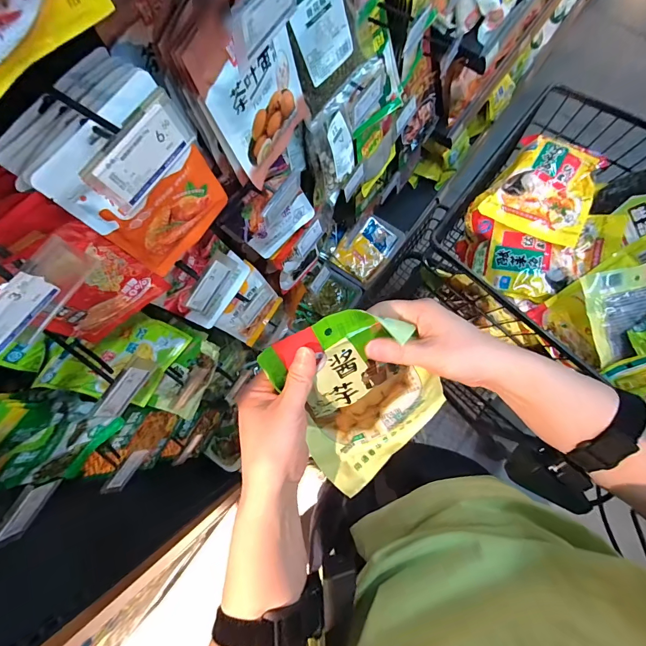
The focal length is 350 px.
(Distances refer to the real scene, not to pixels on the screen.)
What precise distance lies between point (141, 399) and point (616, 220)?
2.717ft

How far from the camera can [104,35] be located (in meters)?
0.331

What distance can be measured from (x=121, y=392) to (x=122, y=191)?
0.255m

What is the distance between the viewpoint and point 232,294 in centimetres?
62.7

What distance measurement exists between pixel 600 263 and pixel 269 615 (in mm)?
660

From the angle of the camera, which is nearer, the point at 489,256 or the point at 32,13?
the point at 32,13

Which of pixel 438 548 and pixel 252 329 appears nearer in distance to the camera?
pixel 438 548

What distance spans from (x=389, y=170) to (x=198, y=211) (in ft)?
2.803

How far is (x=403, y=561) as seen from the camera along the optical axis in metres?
0.334

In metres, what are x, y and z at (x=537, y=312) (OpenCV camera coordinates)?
(0.351, -0.018, 0.571)

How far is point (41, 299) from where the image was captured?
0.835 ft

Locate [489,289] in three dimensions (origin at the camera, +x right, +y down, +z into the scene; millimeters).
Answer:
(233, -47, 489)

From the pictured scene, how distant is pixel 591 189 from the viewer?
590 mm

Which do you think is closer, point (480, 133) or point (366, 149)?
point (366, 149)

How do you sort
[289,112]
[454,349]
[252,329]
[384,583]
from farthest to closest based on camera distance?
[252,329]
[289,112]
[384,583]
[454,349]

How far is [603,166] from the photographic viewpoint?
0.630m

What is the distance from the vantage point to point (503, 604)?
262 millimetres

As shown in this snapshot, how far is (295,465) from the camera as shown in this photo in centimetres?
28.4

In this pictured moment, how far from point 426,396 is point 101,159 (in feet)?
1.115

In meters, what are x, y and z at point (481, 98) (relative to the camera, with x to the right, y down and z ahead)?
(0.528, -0.750, 1.174)

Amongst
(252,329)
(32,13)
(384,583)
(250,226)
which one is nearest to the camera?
(32,13)

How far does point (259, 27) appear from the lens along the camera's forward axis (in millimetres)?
277

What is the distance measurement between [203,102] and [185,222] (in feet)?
0.399
